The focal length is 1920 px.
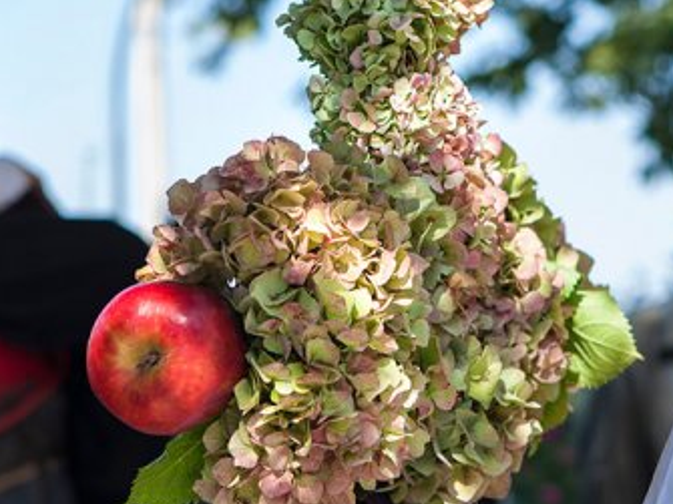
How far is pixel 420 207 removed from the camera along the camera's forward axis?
1.88 meters

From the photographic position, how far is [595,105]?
41.0 ft

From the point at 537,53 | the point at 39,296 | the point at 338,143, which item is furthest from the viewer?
the point at 537,53

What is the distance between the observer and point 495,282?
1993 millimetres

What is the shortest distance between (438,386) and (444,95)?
1.04ft

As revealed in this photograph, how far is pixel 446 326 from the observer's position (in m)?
1.90

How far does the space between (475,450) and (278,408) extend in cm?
29

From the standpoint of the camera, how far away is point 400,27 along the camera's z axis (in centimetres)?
194

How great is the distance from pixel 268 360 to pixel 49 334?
2778 mm

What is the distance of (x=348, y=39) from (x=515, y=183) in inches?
10.0

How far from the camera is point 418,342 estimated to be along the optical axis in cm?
181

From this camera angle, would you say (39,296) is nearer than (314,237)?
No

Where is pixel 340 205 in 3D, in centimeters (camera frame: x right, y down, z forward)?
(0, -4, 175)

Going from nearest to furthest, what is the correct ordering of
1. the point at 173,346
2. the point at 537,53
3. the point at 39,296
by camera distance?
the point at 173,346 < the point at 39,296 < the point at 537,53

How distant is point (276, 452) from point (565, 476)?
8.57 m

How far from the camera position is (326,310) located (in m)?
1.71

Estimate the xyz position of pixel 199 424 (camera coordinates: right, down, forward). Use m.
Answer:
(-0.13, 0.16, 1.78)

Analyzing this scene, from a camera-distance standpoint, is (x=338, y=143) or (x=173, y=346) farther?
(x=338, y=143)

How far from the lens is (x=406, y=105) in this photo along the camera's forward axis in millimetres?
1948

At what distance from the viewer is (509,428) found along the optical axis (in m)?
1.99

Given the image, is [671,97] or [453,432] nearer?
[453,432]

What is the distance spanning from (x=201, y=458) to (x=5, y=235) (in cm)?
266

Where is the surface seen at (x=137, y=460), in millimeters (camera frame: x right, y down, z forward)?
(-480, 506, 4691)
